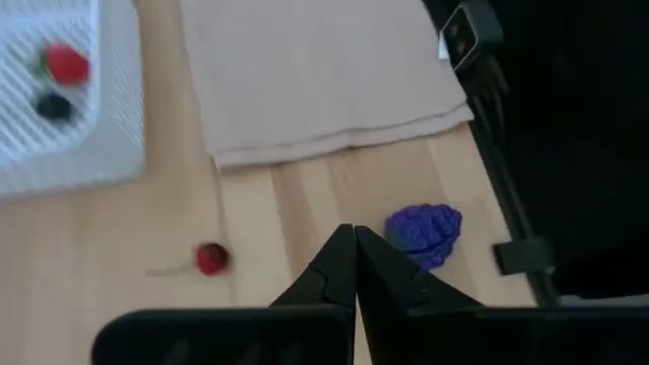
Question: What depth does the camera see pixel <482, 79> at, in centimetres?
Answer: 29

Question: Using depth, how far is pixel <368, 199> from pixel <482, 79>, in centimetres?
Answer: 15

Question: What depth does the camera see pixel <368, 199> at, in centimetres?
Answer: 27

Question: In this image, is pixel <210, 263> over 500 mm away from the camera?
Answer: Nope.

